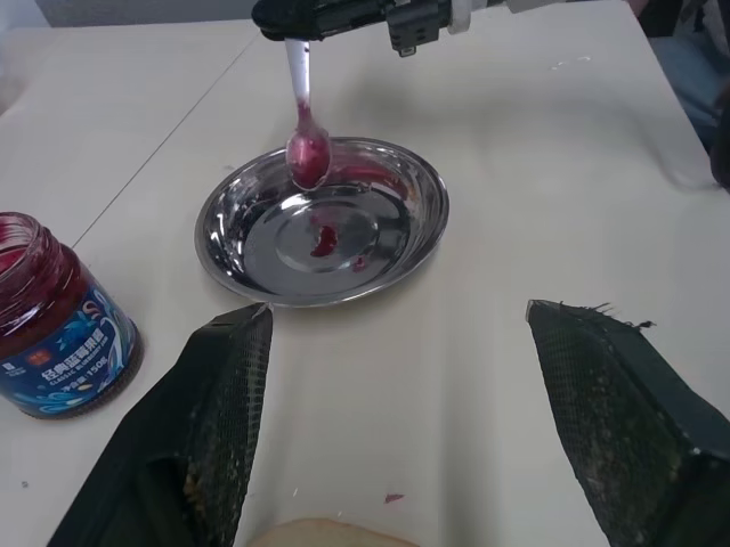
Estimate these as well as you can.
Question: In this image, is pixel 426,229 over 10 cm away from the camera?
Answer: yes

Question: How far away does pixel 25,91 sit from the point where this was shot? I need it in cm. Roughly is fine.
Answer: 48 cm

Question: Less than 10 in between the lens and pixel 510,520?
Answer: yes

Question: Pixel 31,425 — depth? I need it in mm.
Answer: 210 mm

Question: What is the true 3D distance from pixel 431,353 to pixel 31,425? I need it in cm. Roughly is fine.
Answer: 19 cm

